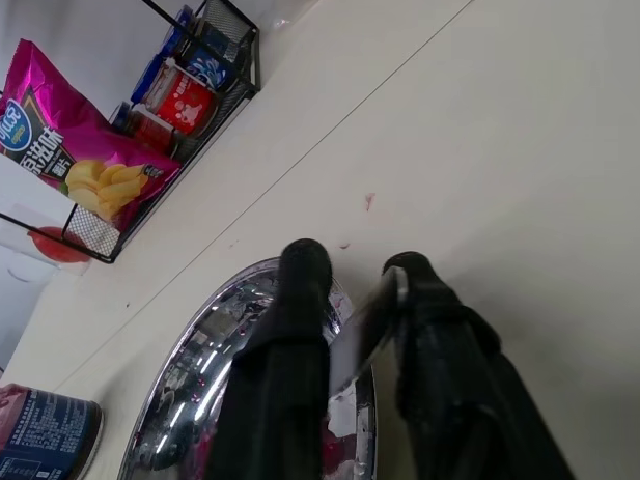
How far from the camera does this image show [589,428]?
0.084m

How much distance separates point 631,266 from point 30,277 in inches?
41.28

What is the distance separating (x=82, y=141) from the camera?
1.367ft

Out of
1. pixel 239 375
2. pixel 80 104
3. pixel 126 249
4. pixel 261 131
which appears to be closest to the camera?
pixel 239 375

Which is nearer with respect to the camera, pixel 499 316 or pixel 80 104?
pixel 499 316

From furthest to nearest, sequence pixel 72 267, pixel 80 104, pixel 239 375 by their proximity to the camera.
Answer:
pixel 72 267 > pixel 80 104 > pixel 239 375

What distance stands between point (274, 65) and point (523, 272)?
345mm

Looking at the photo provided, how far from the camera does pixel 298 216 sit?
0.222 metres

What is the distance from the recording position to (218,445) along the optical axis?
0.196ft

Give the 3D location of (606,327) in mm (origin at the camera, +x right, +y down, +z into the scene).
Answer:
(63, 19, 90)

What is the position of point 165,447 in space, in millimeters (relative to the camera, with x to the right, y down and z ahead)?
(-74, 99, 192)

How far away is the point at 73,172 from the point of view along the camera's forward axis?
434 millimetres

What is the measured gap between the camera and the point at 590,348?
0.091 meters

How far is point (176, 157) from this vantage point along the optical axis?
1.682 feet

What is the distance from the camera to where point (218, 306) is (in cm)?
19.2

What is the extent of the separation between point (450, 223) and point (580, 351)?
57 mm

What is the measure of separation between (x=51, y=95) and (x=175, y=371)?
342 mm

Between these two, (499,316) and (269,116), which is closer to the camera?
(499,316)

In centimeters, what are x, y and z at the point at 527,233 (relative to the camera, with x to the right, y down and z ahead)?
(5.8, -0.2, 11.5)

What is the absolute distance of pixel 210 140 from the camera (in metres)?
0.423

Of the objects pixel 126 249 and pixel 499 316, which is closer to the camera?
pixel 499 316
